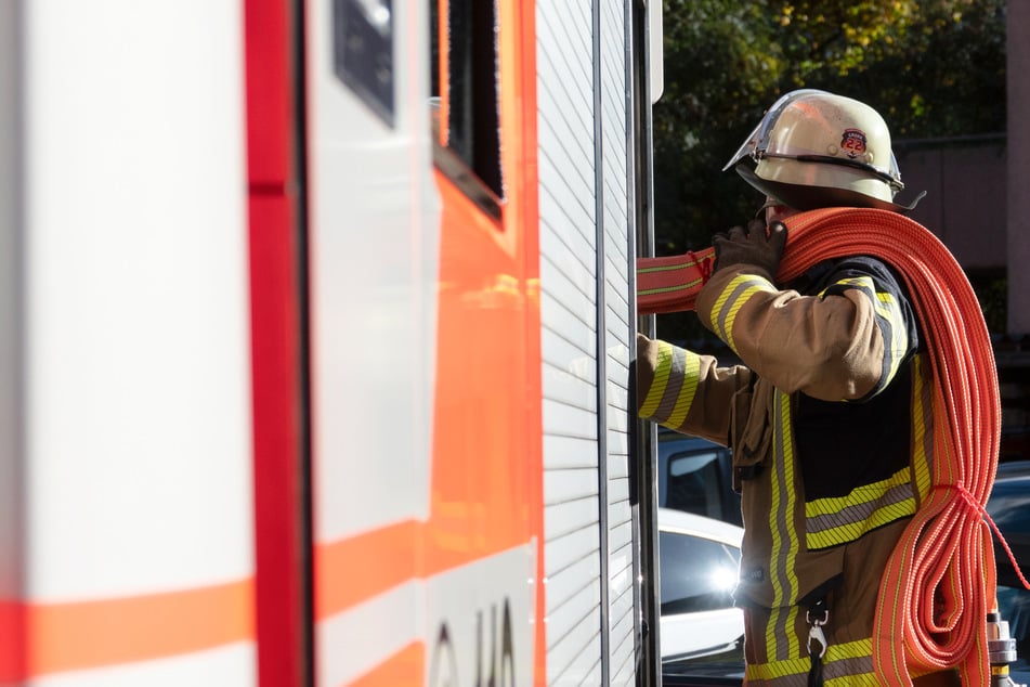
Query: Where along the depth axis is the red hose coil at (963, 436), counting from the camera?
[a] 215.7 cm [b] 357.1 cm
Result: [b] 357.1 cm
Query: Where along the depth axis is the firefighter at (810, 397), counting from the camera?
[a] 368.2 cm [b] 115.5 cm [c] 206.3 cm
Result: [a] 368.2 cm
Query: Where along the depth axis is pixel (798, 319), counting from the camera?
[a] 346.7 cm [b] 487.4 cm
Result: [a] 346.7 cm
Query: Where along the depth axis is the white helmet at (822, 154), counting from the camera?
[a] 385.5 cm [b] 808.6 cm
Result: [a] 385.5 cm
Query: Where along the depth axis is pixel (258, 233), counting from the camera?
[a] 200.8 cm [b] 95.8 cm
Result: [a] 200.8 cm
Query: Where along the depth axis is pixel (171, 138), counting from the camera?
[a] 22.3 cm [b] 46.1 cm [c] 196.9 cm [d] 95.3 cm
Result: [c] 196.9 cm
